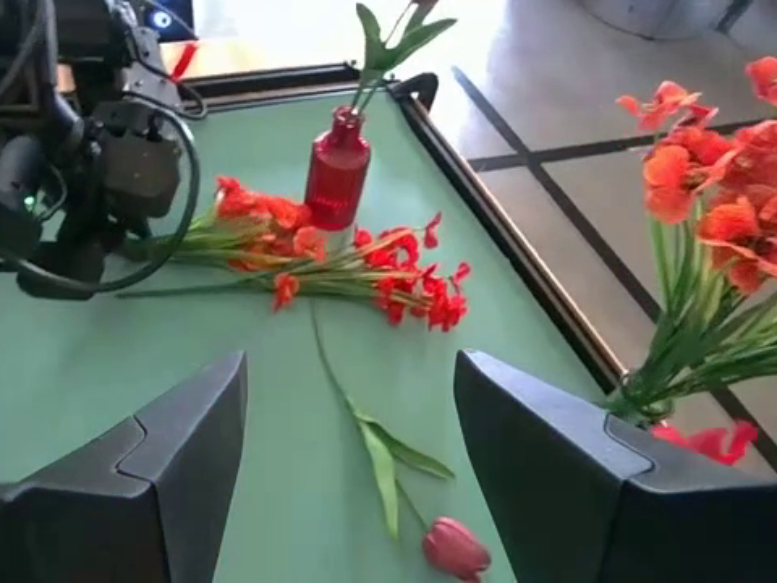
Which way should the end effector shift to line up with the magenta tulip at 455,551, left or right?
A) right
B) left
A
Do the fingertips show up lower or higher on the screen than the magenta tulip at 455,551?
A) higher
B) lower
A
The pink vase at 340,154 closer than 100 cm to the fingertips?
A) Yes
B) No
A
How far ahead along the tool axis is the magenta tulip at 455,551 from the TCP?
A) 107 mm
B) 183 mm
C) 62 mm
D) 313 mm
B
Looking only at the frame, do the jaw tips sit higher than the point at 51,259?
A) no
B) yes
A
